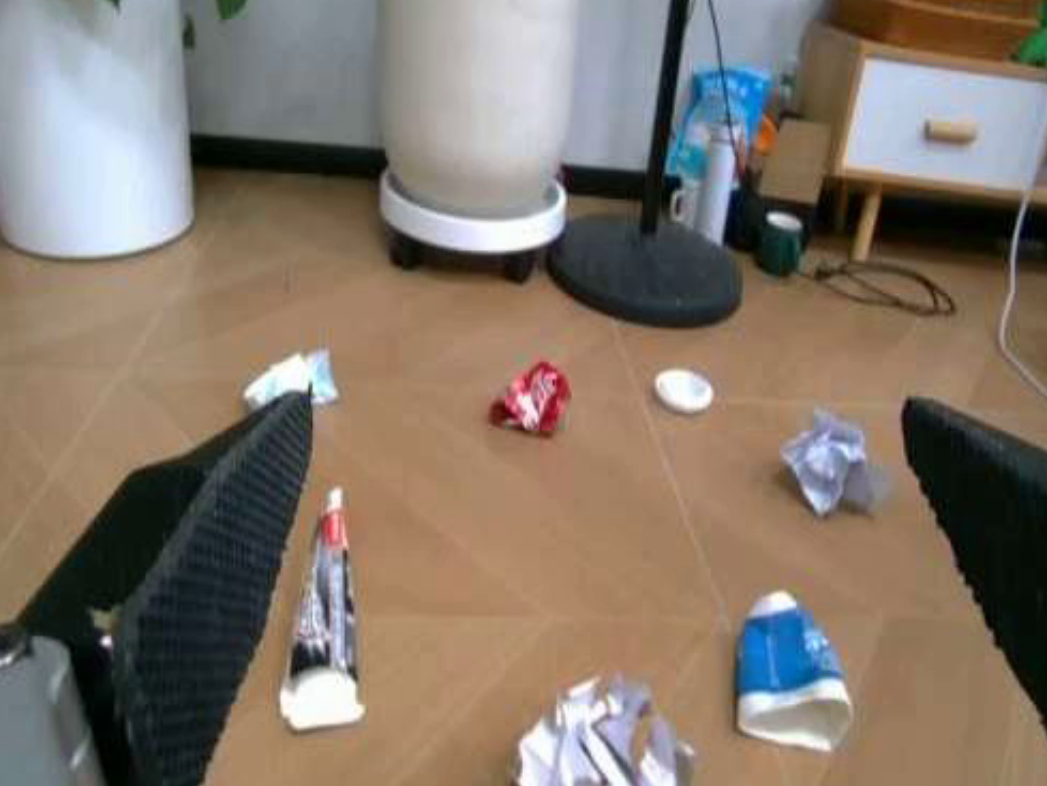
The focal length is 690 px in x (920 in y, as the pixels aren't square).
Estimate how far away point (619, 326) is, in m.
1.314
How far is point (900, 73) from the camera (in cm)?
152.0
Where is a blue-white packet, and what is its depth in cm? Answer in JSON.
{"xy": [788, 673], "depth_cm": 68.5}
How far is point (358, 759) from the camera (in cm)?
62.0
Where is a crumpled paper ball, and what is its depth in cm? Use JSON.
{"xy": [600, 765], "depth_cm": 54.6}
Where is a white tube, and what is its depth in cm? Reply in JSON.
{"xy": [324, 613], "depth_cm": 68.2}
